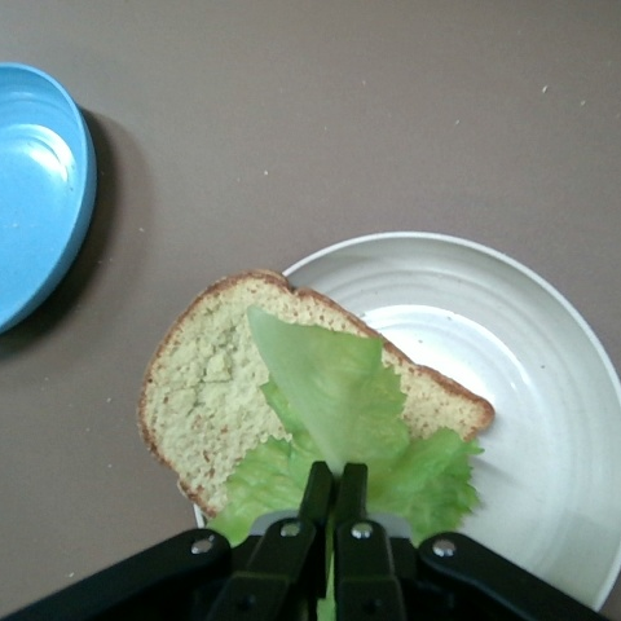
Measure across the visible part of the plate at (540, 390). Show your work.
Real size ≈ 16.8 cm
Opposite edges: (391, 233), (620, 568)
Size in the image = sqrt((620 - 391)^2 + (568 - 233)^2) = 406 px
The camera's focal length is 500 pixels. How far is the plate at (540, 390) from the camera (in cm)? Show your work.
Depth = focal length * real size / size in the image = 500 * 16.8 / 406 = 20.7 cm
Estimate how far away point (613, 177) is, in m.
0.244
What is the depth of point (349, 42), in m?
0.303
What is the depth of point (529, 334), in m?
0.227
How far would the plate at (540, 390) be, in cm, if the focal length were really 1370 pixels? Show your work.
Depth = focal length * real size / size in the image = 1370 * 16.8 / 406 = 56.7 cm
